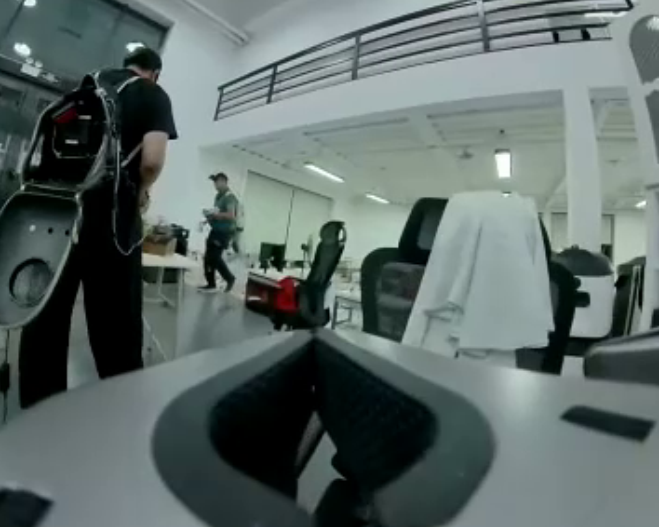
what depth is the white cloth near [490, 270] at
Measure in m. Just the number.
0.55
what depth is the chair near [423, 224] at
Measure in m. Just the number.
0.65
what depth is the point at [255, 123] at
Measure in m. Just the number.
3.51
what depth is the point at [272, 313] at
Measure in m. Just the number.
1.97
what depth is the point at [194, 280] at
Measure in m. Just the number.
4.00
